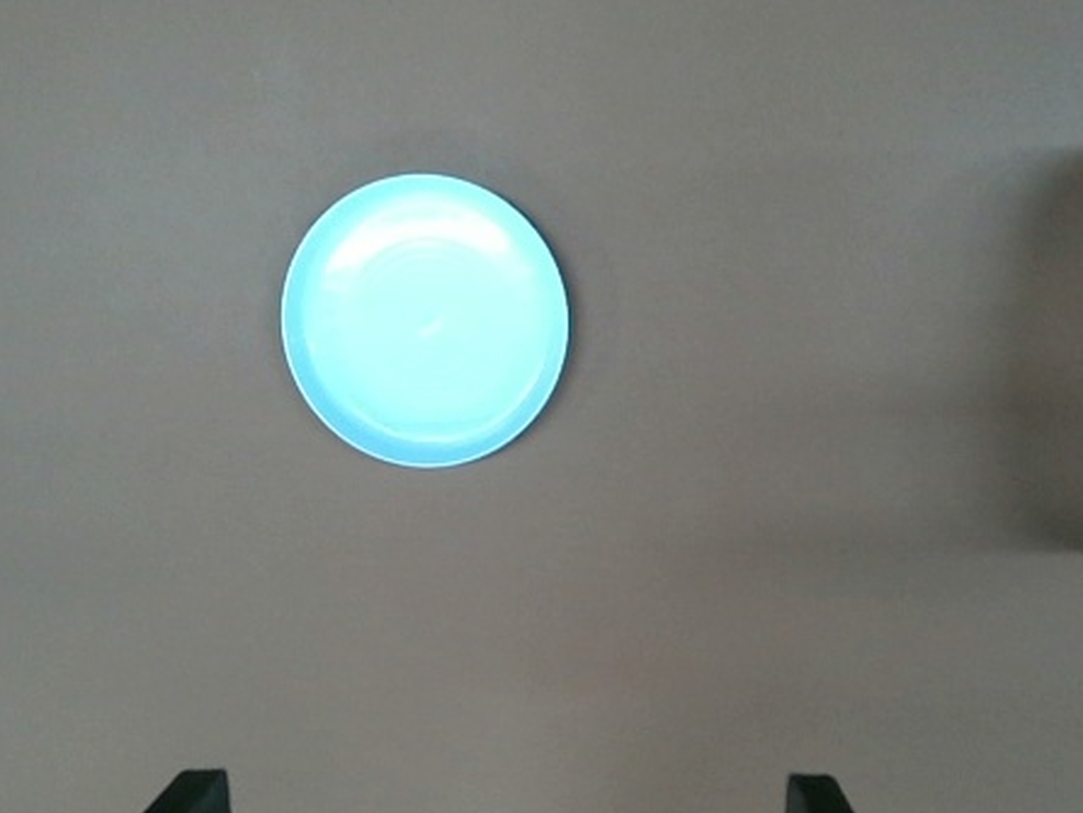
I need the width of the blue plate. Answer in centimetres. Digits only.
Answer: 18.4
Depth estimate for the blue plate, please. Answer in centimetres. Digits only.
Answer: 61.1
